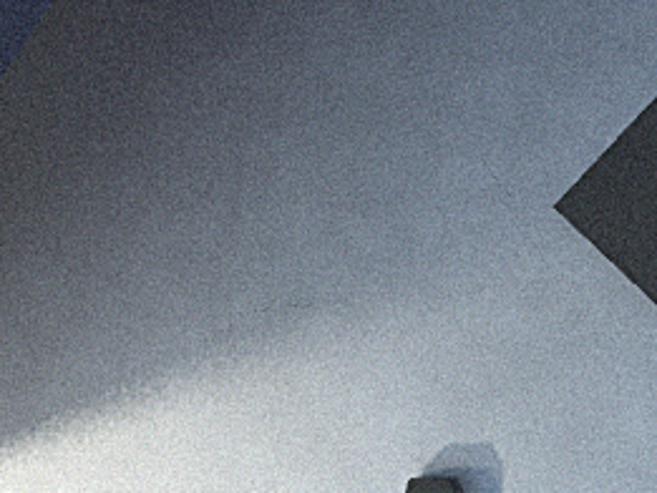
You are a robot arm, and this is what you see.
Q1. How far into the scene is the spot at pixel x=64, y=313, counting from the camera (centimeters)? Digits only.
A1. 33.2

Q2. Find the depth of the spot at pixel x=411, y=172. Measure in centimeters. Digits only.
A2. 28.0

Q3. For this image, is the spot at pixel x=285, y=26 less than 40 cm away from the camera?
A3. yes

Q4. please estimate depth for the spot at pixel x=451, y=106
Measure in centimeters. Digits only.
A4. 27.6

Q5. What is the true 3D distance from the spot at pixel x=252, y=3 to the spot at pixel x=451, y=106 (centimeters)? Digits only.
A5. 8.3

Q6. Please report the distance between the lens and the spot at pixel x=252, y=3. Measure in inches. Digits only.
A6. 12.1

